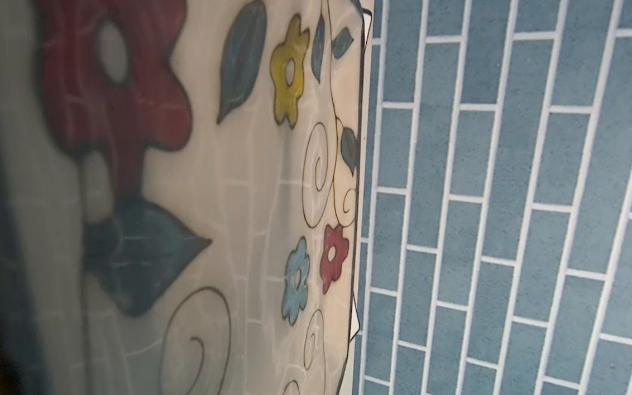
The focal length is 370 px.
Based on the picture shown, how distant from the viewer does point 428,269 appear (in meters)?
0.437

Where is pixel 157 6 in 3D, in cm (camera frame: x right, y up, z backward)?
(-3.4, 3.8, -8.0)

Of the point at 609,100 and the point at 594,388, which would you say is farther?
the point at 594,388

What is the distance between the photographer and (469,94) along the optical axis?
15.22 inches

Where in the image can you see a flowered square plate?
(191,134)

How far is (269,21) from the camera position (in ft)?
0.398

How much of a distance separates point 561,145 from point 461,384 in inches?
10.99

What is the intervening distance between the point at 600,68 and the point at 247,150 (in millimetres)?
371

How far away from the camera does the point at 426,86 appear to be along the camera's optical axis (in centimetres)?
39.8

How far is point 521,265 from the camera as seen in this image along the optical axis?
403 mm

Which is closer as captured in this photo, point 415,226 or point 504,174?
point 504,174

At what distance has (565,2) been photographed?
34.4 centimetres

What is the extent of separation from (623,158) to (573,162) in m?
0.039

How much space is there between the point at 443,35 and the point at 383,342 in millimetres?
340

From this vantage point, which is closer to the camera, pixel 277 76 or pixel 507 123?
pixel 277 76

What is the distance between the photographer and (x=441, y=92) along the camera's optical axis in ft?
1.295

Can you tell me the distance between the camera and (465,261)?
0.422 metres

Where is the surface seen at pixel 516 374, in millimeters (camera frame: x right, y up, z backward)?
(228, -189, -429)
